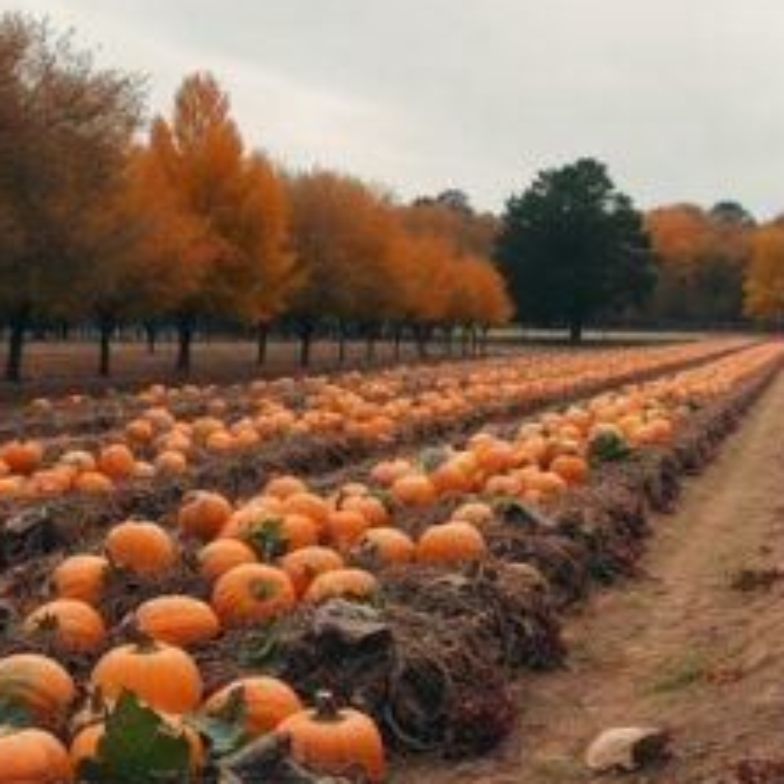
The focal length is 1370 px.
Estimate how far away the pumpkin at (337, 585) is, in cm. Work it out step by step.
Edges: (305, 591), (377, 585)
Physical size ~ 40.2 cm
Apparent size = sqrt((377 - 305)**2 + (591 - 585)**2) = 72 px
Distance = focal length * physical size / apparent size = 1370 * 40.2 / 72 = 764.9 cm
